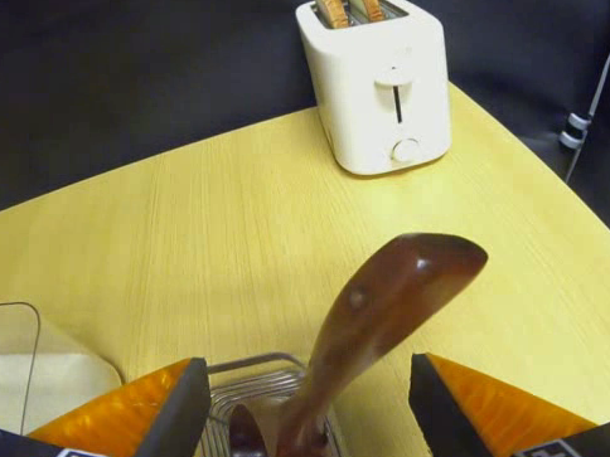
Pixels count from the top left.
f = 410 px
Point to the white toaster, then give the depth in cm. (x=377, y=77), 32 cm
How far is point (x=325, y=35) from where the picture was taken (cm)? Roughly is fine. 33 cm
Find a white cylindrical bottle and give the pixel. I can't find the white cylindrical bottle in this picture.
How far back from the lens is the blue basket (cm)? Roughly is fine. The camera can't see the blue basket from here.
